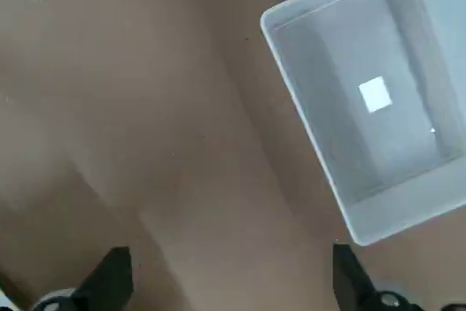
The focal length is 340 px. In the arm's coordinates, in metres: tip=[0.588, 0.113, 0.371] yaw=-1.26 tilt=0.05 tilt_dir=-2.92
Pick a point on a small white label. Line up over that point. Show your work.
Small white label: at (375, 94)
Where the gripper would land: (249, 124)
Offset right in the image ≈ 0.184 m
Offset up in the image ≈ 0.044 m
Image right, in the arm's axes = (cos(yaw), sin(yaw)) = (cos(-1.26), sin(-1.26)) = (0.306, -0.952)
Image up, in the arm's axes = (-sin(yaw), cos(yaw)) = (0.952, 0.306)
Move = offset right · image right + offset up · image up = 0.184 · (0.306, -0.952) + 0.044 · (0.952, 0.306) = (0.098, -0.162) m
Target = tip + move = (0.588, 0.113) + (0.098, -0.162) = (0.686, -0.049) m
Length of the move = √(0.098² + (-0.162)²) = 0.189 m
Lined up before moving (within 0.02 m)? 0.189 ≥ 0.02, so no
